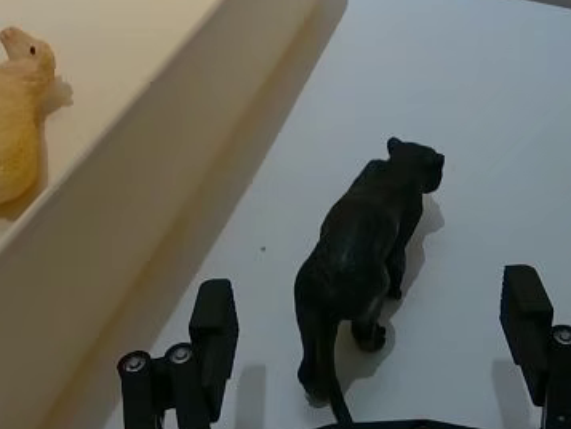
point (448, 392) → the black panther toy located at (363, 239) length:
0.062 metres
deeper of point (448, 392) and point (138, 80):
Point (138, 80)
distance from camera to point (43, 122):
0.296 metres
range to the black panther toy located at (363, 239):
0.176 metres
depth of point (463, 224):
0.242 metres
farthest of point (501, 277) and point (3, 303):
Point (501, 277)
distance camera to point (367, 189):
0.191 metres
